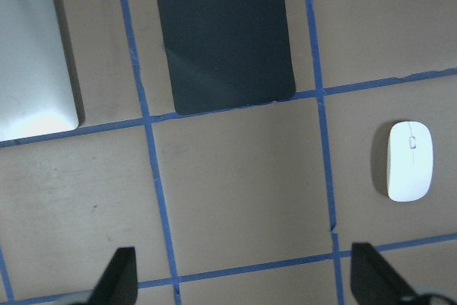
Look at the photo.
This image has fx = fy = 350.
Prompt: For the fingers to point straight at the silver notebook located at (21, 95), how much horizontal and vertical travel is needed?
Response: The gripper is lined up with the silver notebook once it moves 27.2 cm to the left and 6.9 cm up.

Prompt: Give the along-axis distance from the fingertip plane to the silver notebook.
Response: The remaining forward travel before the fingers are even with the silver notebook is 31.7 cm.

